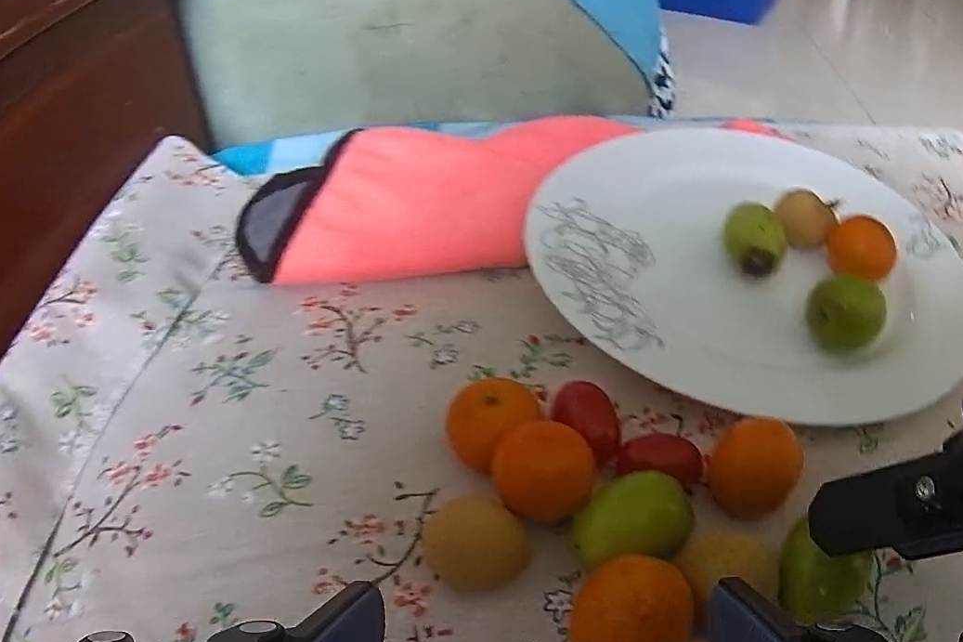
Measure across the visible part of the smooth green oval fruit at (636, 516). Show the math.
True size ≈ 3.4 cm
Edge pixels: (573, 526), (692, 509)
Size in the image = sqrt((692 - 573)^2 + (526 - 509)^2) = 120 px
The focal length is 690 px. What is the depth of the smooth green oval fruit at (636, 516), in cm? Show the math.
Distance = focal length * true size / size in the image = 690 * 3.4 / 120 = 19.6 cm
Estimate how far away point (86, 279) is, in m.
0.268
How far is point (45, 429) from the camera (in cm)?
23.3
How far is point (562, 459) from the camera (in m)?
0.197
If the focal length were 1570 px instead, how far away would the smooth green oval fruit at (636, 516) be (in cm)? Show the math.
Distance = focal length * true size / size in the image = 1570 * 3.4 / 120 = 44.5 cm
